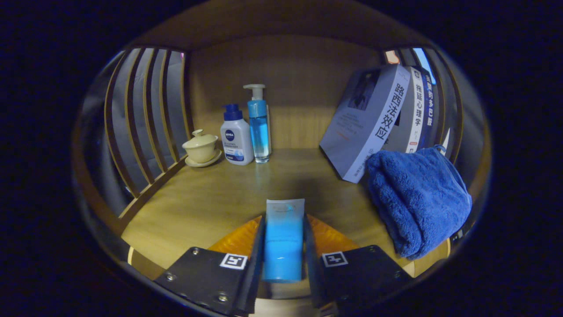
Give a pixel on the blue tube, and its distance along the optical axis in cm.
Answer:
(284,240), 10.8 cm

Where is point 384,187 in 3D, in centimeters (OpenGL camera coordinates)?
(11.9, -3.2, -14.1)

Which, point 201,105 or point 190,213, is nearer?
point 190,213

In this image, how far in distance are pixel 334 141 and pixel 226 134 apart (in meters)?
0.218

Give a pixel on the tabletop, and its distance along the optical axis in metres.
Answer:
(206, 198), 0.194 metres

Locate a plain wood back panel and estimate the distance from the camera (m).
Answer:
(299,88), 0.289 m

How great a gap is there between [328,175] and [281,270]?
0.660 feet

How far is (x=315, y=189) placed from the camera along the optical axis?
8.37 inches

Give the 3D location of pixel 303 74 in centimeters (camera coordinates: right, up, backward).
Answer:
(4.2, 23.8, -26.9)

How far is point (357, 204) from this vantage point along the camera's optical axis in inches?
6.91

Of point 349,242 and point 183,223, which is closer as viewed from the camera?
point 349,242

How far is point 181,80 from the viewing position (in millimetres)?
229

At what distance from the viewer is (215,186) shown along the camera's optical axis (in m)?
0.224

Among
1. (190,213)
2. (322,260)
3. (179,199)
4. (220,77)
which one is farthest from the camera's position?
(220,77)

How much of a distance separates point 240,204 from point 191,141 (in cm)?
19.8

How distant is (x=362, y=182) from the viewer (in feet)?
0.729

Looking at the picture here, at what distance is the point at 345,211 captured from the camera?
167 mm

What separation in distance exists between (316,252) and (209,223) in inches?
5.46

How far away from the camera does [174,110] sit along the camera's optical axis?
0.813ft

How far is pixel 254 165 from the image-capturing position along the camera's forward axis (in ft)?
0.955

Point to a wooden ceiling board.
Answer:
(272, 22)
